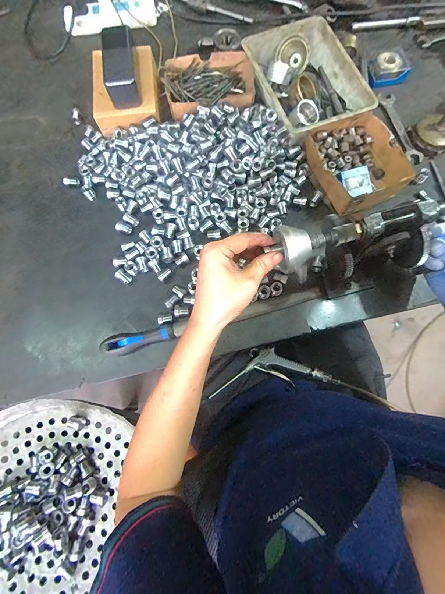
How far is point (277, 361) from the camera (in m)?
0.539
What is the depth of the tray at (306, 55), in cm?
52.8
